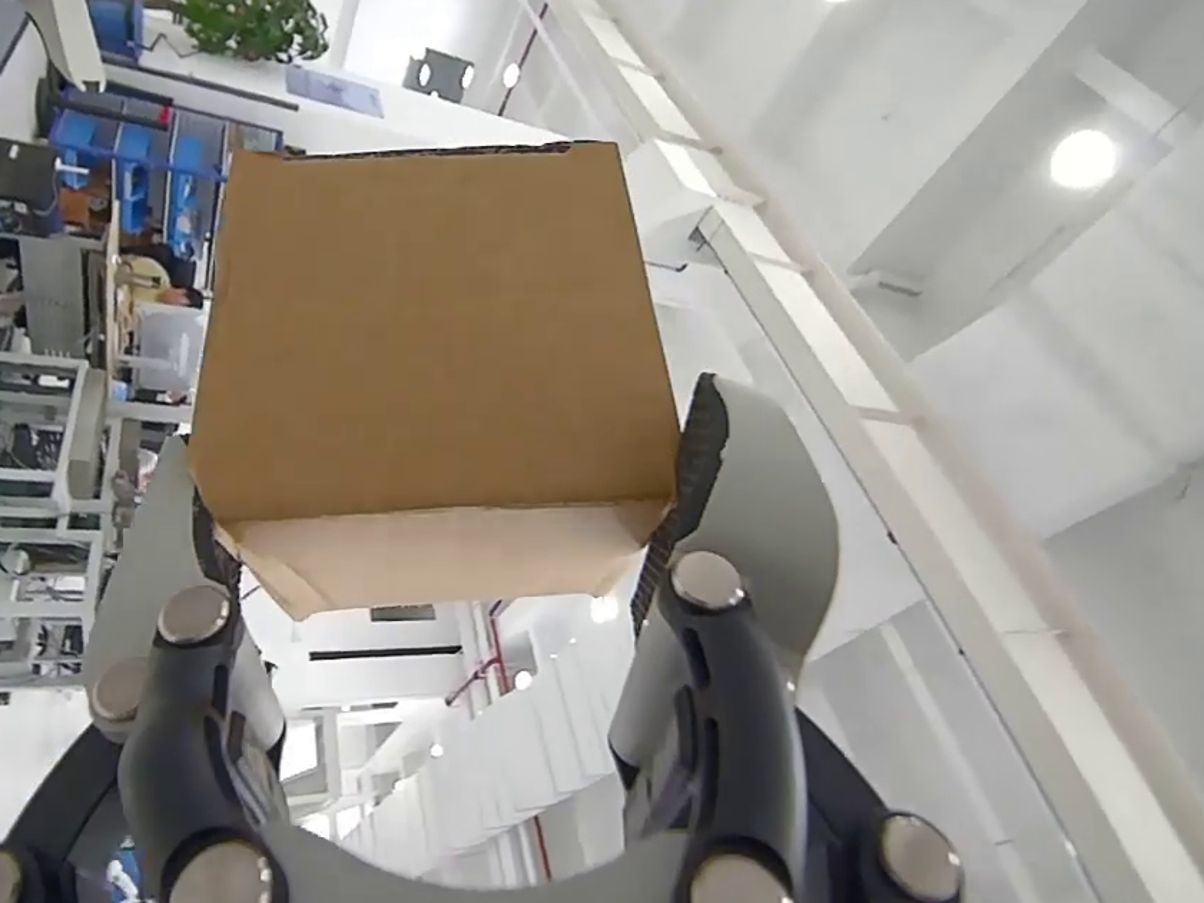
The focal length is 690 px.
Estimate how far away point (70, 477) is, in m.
3.609
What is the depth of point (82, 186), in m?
4.322
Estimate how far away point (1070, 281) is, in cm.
296.0
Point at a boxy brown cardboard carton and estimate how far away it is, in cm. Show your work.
Position in the image: (438, 404)
Endpoints: (199, 387), (667, 373)
Size in pixels = sqrt((667 - 199)**2 + (387 - 373)**2) = 468 px
Real size ~ 7.8 cm
Depth = focal length * real size / size in pixels = 690 * 7.8 / 468 = 11.5 cm
